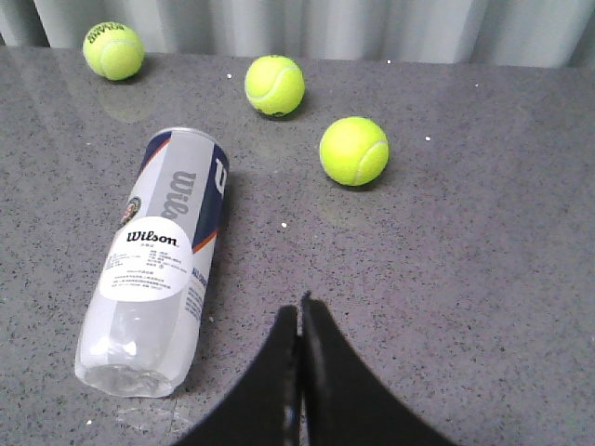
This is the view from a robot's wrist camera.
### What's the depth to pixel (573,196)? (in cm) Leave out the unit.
46.2

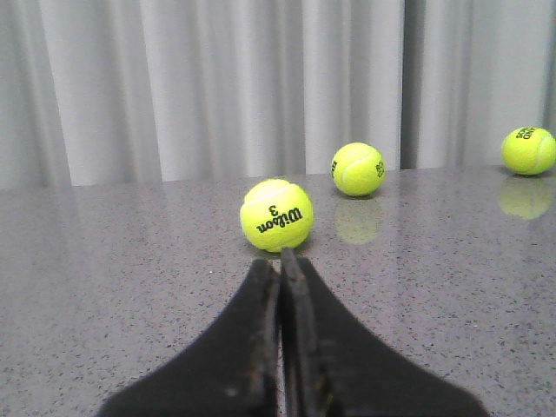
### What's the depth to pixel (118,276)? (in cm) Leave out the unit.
37.8

